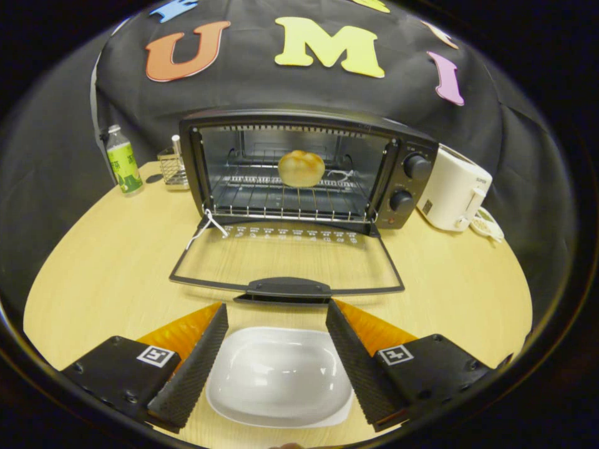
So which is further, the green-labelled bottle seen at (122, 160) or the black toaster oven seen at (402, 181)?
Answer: the green-labelled bottle
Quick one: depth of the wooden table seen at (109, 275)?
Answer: 192 millimeters
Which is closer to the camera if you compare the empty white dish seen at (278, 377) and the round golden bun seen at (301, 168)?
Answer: the empty white dish
